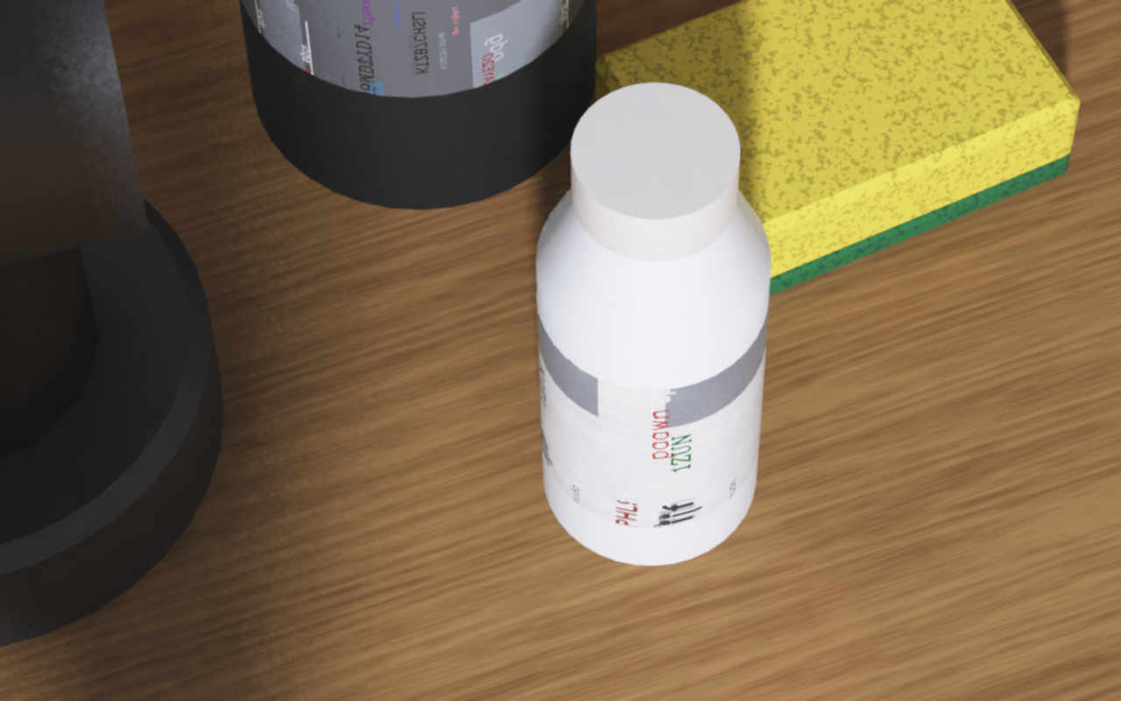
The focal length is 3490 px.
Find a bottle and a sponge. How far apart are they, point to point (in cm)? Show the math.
Bottle: pixel (652, 329), depth ~ 63.1 cm
Sponge: pixel (866, 115), depth ~ 72.7 cm
Difference across the image ~ 6.5 cm
Depth difference = 72.7 - 63.1 = 9.6 cm
Total distance = sqrt(difference across the image**2 + depth difference**2) = sqrt(6.5**2 + 9.6**2) = 11.6 cm
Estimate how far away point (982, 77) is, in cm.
73.2
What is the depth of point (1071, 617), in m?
0.69
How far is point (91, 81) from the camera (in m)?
0.58
